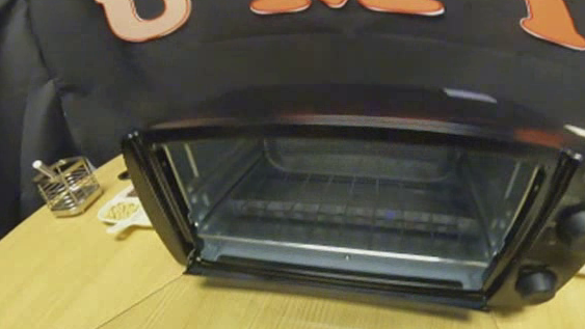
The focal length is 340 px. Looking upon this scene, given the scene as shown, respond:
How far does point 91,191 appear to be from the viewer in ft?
1.984

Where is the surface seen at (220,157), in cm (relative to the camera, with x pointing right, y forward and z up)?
(-7.7, 36.8, 1.1)

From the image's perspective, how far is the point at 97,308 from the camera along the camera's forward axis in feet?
0.995

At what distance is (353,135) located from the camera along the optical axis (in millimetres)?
203

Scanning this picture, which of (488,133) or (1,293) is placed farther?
(1,293)

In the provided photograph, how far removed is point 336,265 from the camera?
0.301 meters

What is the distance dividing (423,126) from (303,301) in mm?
209

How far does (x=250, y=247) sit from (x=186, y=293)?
0.088 m

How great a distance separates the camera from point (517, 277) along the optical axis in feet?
0.683

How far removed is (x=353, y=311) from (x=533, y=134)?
0.738 ft

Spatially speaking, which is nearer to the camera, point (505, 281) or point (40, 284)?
point (505, 281)

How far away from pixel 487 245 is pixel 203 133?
0.248m

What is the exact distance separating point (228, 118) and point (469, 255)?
0.234 metres

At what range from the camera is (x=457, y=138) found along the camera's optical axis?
182 mm

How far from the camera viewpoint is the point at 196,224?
32.8 cm

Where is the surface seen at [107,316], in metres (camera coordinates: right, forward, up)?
(-0.203, 0.293, -0.175)

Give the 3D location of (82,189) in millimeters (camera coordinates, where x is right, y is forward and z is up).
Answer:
(-413, 588, -31)

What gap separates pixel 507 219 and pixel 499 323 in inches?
4.78

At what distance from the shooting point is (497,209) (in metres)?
0.241

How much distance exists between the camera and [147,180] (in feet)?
0.892
